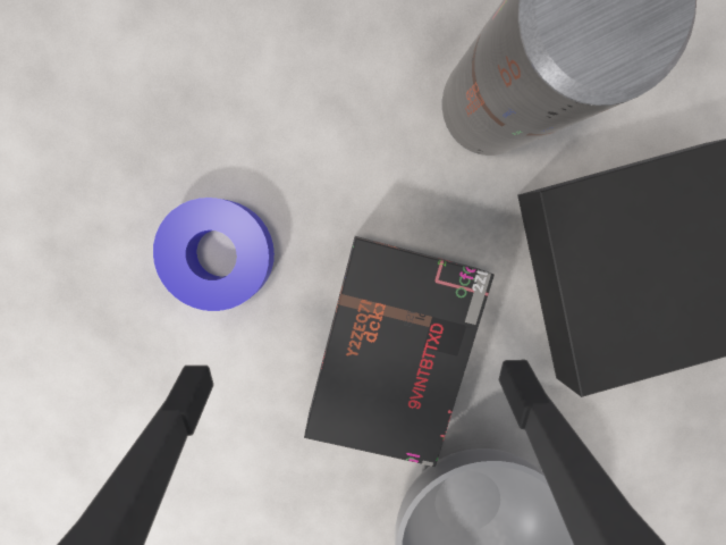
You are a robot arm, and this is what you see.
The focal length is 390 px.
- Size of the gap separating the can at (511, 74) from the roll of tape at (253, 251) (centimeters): 13.7
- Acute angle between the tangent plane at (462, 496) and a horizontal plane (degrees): 0
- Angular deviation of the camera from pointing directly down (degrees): 8
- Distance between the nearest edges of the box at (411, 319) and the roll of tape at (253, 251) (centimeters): 4.9
